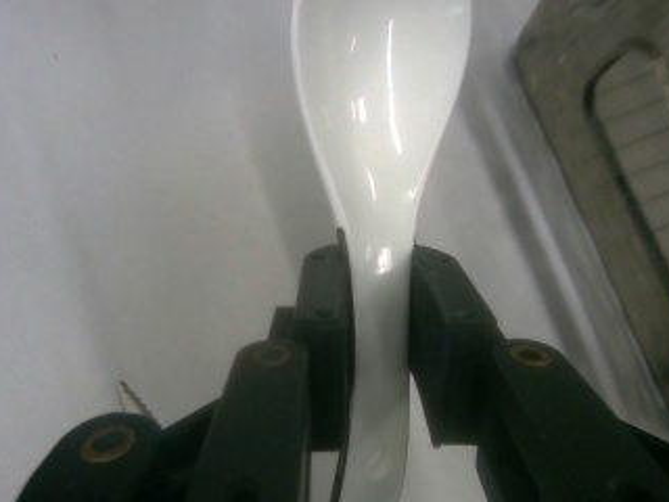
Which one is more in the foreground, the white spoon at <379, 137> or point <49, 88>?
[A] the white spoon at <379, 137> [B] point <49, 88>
A
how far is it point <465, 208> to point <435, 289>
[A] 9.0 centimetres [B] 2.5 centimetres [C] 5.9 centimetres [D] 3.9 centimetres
A
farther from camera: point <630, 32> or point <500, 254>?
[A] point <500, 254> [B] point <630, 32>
A
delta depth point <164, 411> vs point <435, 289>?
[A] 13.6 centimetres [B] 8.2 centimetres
B
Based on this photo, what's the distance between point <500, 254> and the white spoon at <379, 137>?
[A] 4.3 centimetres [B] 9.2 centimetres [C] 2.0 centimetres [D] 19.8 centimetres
B
